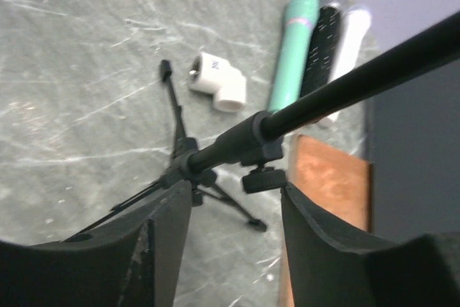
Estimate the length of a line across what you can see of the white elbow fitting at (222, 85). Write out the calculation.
True span ≈ 6.7 cm
Endpoints: (193, 62), (245, 104)
Apparent span = sqrt((245 - 193)^2 + (104 - 62)^2) = 67 px
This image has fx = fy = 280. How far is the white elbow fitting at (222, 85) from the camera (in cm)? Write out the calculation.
Depth = focal length * true span / apparent span = 280 * 6.7 / 67 = 28.0 cm
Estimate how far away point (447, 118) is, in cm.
35.0
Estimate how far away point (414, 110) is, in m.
0.383
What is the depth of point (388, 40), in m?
0.522
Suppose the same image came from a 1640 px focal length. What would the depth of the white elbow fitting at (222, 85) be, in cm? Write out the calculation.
Depth = focal length * true span / apparent span = 1640 * 6.7 / 67 = 164.0 cm
